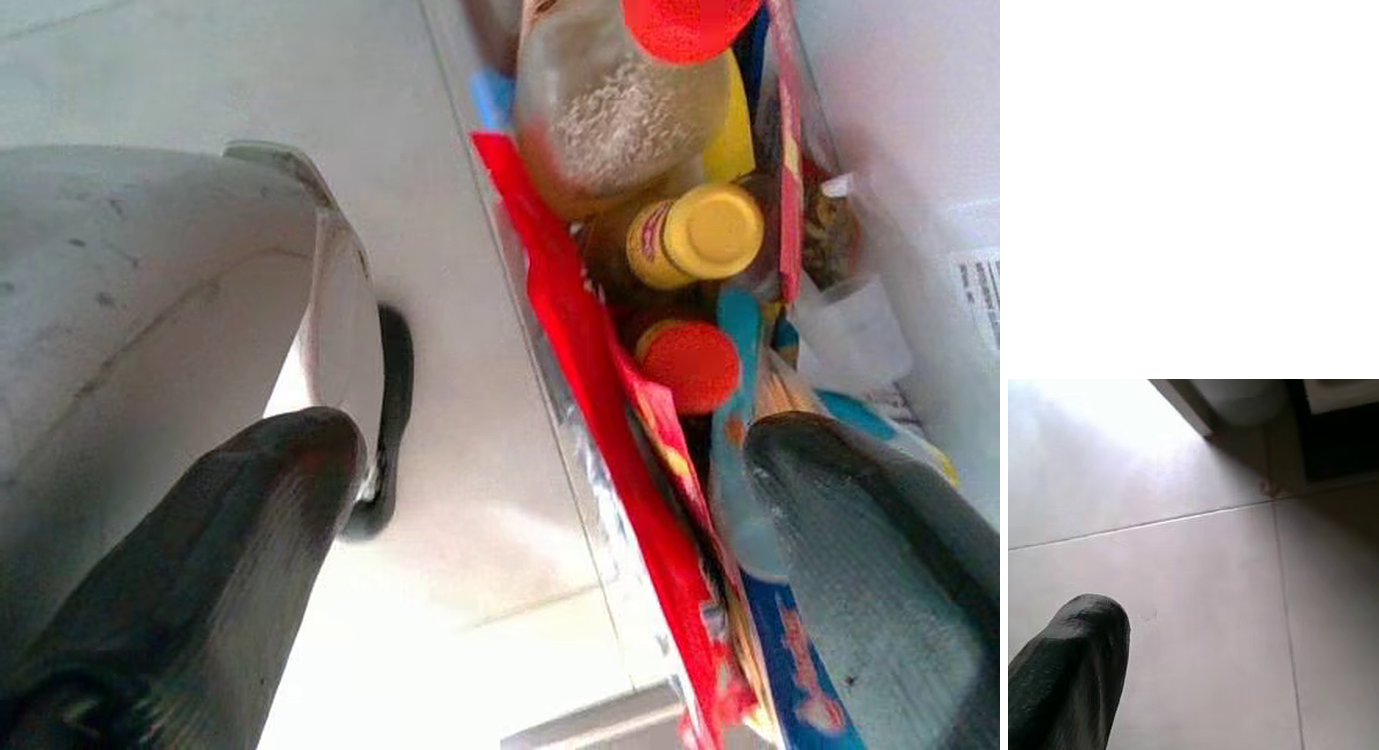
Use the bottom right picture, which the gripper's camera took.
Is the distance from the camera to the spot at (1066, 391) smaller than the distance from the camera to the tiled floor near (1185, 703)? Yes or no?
no
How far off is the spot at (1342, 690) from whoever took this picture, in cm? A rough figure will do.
Approximately 57cm.
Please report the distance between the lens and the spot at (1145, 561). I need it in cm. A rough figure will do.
About 68cm.
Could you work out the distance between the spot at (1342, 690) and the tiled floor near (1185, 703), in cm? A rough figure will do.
I'd say 21cm.
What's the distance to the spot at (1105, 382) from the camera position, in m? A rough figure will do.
I'd estimate 0.73m.
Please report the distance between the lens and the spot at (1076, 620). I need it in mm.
Depth: 85mm.
